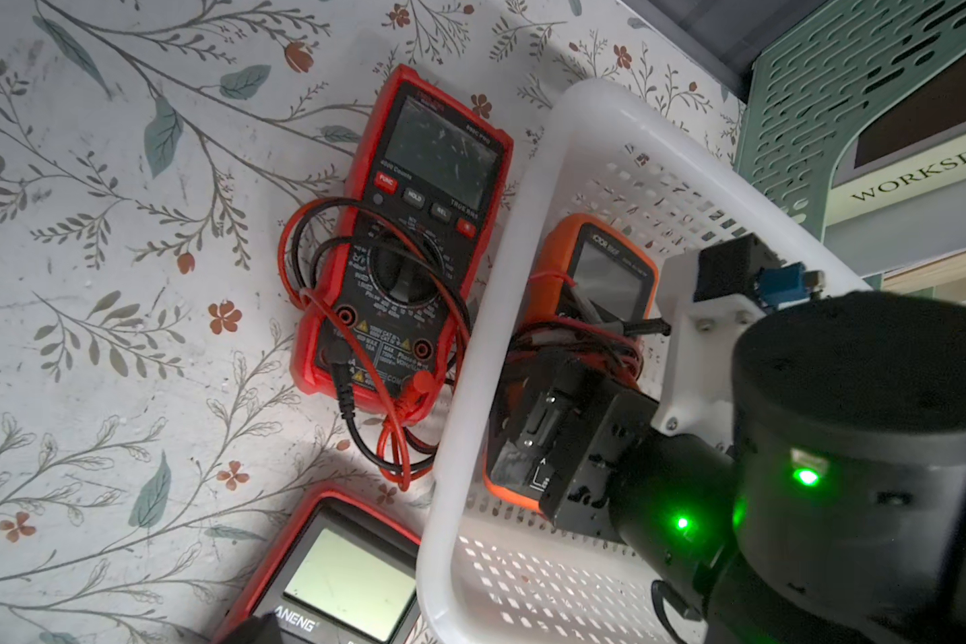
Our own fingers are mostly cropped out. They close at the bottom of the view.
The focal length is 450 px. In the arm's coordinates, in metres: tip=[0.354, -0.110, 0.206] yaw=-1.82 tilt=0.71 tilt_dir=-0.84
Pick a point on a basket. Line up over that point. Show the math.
Basket: pixel (540, 188)
Going straight down, the gripper lands at: (357, 515)
Offset right in the picture: about 0.063 m
Offset up in the picture: about 0.144 m
Picture right, in the arm's axes = (cos(yaw), sin(yaw)) = (cos(-1.82), sin(-1.82)) = (-0.247, -0.969)
Picture up, in the arm's axes = (-sin(yaw), cos(yaw)) = (0.969, -0.247)
Move = offset right * picture right + offset up * picture up = 0.063 * (-0.247, -0.969) + 0.144 * (0.969, -0.247) = (0.124, -0.097) m
New position = tip + move = (0.354, -0.110) + (0.124, -0.097) = (0.478, -0.207) m
Distance to move = sqrt(0.124^2 + (-0.097)^2) = 0.157 m
Lined up to begin with (within 0.02 m)? 0.157 >= 0.02, so no
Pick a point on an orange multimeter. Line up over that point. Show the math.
Orange multimeter: pixel (604, 272)
Going straight down, the gripper lands at: (357, 515)
Offset right in the picture: about 0.145 m
Offset up in the picture: about 0.136 m
Picture right, in the arm's axes = (cos(yaw), sin(yaw)) = (cos(-1.82), sin(-1.82)) = (-0.247, -0.969)
Picture up, in the arm's axes = (-sin(yaw), cos(yaw)) = (0.969, -0.247)
Move = offset right * picture right + offset up * picture up = 0.145 * (-0.247, -0.969) + 0.136 * (0.969, -0.247) = (0.096, -0.174) m
New position = tip + move = (0.354, -0.110) + (0.096, -0.174) = (0.450, -0.284) m
Distance to move = sqrt(0.096^2 + (-0.174)^2) = 0.199 m
Lined up to begin with (within 0.02 m)? 0.199 >= 0.02, so no
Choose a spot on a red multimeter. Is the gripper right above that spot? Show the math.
Red multimeter: pixel (407, 246)
Going straight down, the gripper lands at: (357, 515)
Offset right in the picture: about 0.015 m
Offset up in the picture: about 0.128 m
Picture right, in the arm's axes = (cos(yaw), sin(yaw)) = (cos(-1.82), sin(-1.82)) = (-0.247, -0.969)
Picture up, in the arm's axes = (-sin(yaw), cos(yaw)) = (0.969, -0.247)
Move = offset right * picture right + offset up * picture up = 0.015 * (-0.247, -0.969) + 0.128 * (0.969, -0.247) = (0.120, -0.046) m
New position = tip + move = (0.354, -0.110) + (0.120, -0.046) = (0.474, -0.156) m
Distance to move = sqrt(0.120^2 + (-0.046)^2) = 0.129 m
Lined up (within 0.02 m)? 0.129 >= 0.02, so no
